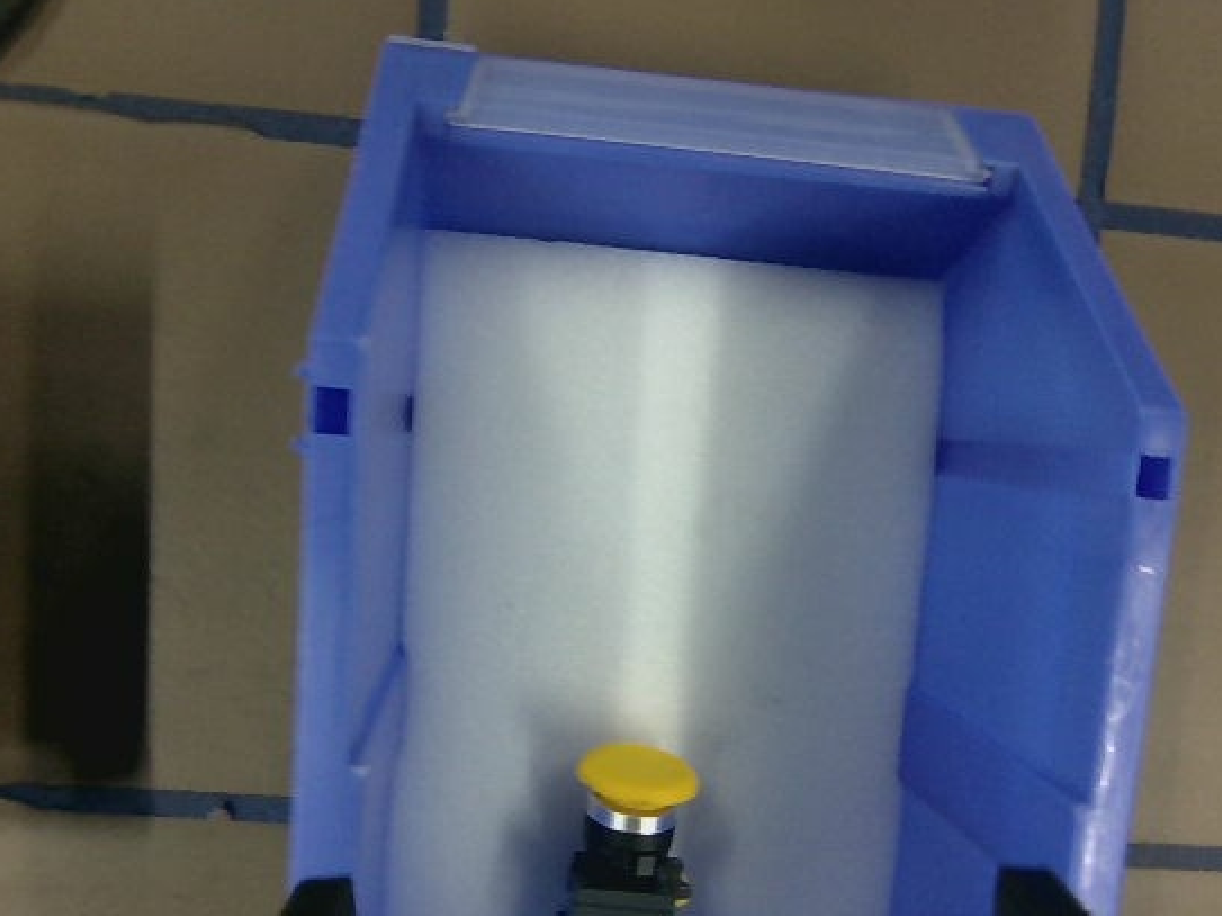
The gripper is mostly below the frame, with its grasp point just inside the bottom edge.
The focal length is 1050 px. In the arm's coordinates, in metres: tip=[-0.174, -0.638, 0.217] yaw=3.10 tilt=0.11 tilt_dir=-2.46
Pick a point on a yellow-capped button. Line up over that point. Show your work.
Yellow-capped button: pixel (640, 779)
Where the gripper would land: (582, 674)
Gap right in the image ~ 0.016 m
Gap up in the image ~ -0.028 m
Image right, in the arm's axes = (cos(yaw), sin(yaw)) = (cos(3.10), sin(3.10)) = (-0.999, 0.042)
Image up, in the arm's axes = (-sin(yaw), cos(yaw)) = (-0.042, -0.999)
Move = gap right * image right + gap up * image up = 0.016 * (-0.999, 0.042) + (-0.028) * (-0.042, -0.999) = (-0.015, 0.029) m
New position = tip + move = (-0.174, -0.638) + (-0.015, 0.029) = (-0.189, -0.609) m
Distance to move = sqrt((-0.015)**2 + 0.029**2) = 0.033 m
Lined up before the move (within 0.02 m)? 0.033 >= 0.02, so no
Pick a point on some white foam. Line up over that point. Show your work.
White foam: pixel (674, 453)
Where the gripper would land: (582, 674)
Gap right in the image ~ 0.032 m
Gap up in the image ~ 0.073 m
Image right, in the arm's axes = (cos(yaw), sin(yaw)) = (cos(3.10), sin(3.10)) = (-0.999, 0.042)
Image up, in the arm's axes = (-sin(yaw), cos(yaw)) = (-0.042, -0.999)
Move = gap right * image right + gap up * image up = 0.032 * (-0.999, 0.042) + 0.073 * (-0.042, -0.999) = (-0.035, -0.072) m
New position = tip + move = (-0.174, -0.638) + (-0.035, -0.072) = (-0.209, -0.710) m
Distance to move = sqrt((-0.035)**2 + (-0.072)**2) = 0.080 m
Lined up before the move (within 0.02 m)? 0.080 >= 0.02, so no
